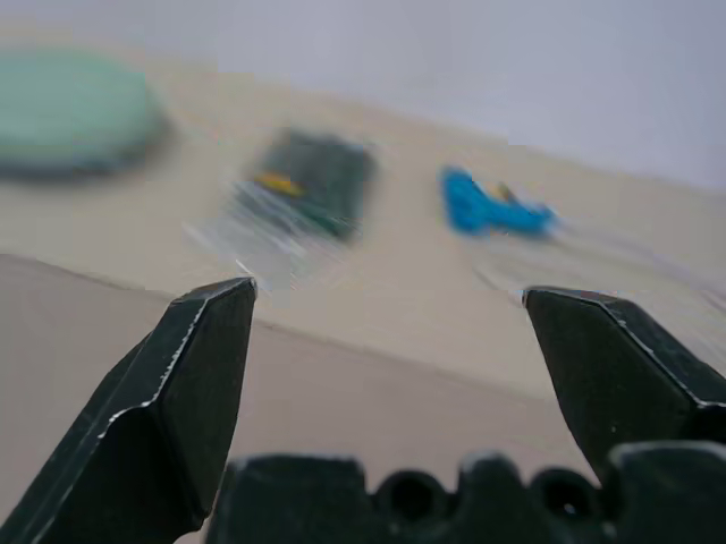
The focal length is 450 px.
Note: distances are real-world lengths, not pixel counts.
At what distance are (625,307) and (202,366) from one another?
2.74 inches

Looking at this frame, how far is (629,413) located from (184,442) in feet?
0.22

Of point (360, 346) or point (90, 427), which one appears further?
point (360, 346)

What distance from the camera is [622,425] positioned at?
0.227 feet

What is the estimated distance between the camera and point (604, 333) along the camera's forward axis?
7.4cm

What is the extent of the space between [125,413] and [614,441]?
73 mm

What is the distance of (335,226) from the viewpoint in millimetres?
422

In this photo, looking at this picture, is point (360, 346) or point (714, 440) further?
point (360, 346)

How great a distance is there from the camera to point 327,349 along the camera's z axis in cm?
33.7

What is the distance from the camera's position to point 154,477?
0.197 feet

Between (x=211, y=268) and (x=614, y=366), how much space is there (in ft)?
1.11

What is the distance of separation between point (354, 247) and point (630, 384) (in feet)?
1.14

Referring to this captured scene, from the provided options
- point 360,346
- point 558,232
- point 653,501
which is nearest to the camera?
point 653,501

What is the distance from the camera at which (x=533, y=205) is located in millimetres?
523

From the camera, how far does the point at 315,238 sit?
405mm

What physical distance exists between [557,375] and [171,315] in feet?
0.24

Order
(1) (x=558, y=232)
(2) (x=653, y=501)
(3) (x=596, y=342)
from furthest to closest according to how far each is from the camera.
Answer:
(1) (x=558, y=232) → (3) (x=596, y=342) → (2) (x=653, y=501)

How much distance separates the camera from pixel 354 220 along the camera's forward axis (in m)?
0.44

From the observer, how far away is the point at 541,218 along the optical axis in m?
0.50

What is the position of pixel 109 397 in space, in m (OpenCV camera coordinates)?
(-0.032, 0.017, 0.058)

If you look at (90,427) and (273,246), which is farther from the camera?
(273,246)

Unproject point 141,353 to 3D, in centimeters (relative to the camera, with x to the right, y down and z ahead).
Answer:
(-3.1, 1.2, 6.4)

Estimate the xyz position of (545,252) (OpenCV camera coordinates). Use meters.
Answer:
(0.195, -0.020, 0.463)
